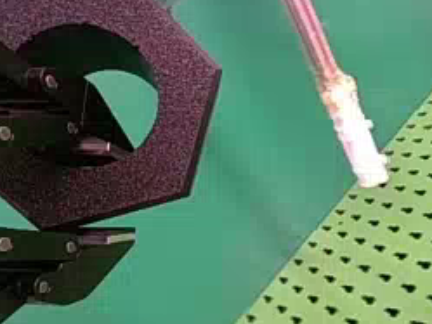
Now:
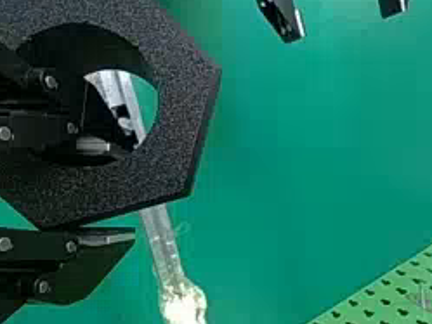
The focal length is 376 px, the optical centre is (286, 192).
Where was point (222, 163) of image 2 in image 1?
[275, 26]
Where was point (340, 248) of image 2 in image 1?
[387, 81]
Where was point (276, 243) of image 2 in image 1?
hidden
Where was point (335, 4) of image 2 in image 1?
out of view
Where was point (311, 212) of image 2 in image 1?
[356, 53]
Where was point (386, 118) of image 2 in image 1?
out of view
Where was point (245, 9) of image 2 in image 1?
out of view
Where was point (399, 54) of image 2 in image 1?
out of view
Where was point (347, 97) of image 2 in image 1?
out of view
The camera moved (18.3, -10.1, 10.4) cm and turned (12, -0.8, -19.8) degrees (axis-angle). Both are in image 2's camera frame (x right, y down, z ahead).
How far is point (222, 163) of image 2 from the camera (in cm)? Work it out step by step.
Match in image 1: (275, 26)
Lens distortion: small
With the camera's turn undone = (275, 26) rotated by (-12, 0.8, 19.8) degrees = (321, 118)
Disparity in x = 321 - 222 = 99 px
Pixels from centre = 321 - 286 = 35 px
Depth = (focal length * move right - pixels from centre * move ahead) / disparity = (376 * 18.3 - 35 * 10.4) / 99 = (6880.8 - 364) / 99 = 6516.8 / 99 = 65.8 cm
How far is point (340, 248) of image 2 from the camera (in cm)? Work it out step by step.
Match in image 1: (387, 81)
Lens distortion: small
With the camera's turn undone = (387, 81) rotated by (-12, 0.8, 19.8) degrees = (407, 201)
Disparity in x = 407 - 340 = 67 px
Pixels from centre = 407 - 286 = 121 px
Depth = (focal length * move right - pixels from centre * move ahead) / disparity = (376 * 18.3 - 121 * 10.4) / 67 = (6880.8 - 1258.4) / 67 = 5622.4 / 67 = 83.9 cm
